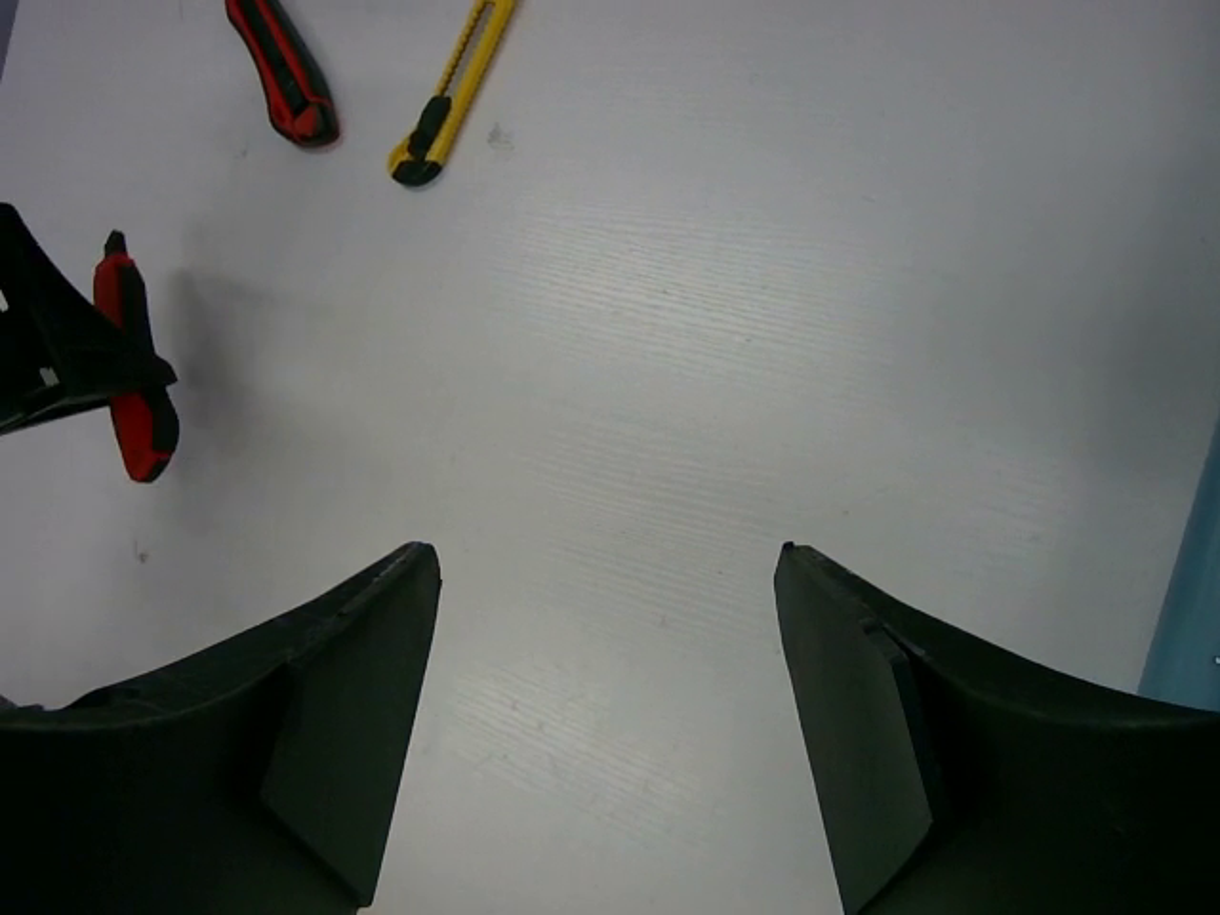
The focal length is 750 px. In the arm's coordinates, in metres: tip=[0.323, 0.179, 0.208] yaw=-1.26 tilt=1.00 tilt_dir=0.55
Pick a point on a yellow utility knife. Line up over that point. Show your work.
Yellow utility knife: pixel (452, 96)
Spot straight below the gripper: (777, 543)
Gap right in the image ≈ -0.170 m
Gap up in the image ≈ 0.251 m
Image right, in the arm's axes = (cos(yaw), sin(yaw)) = (cos(-1.26), sin(-1.26)) = (0.306, -0.952)
Image up, in the arm's axes = (-sin(yaw), cos(yaw)) = (0.952, 0.306)
Move = gap right * image right + gap up * image up = -0.170 * (0.306, -0.952) + 0.251 * (0.952, 0.306) = (0.187, 0.239) m
Goal = tip + move = (0.323, 0.179) + (0.187, 0.239) = (0.510, 0.418) m
Length of the move = sqrt(0.187^2 + 0.239^2) = 0.303 m
Lined up already (within 0.02 m)? 0.303 >= 0.02, so no
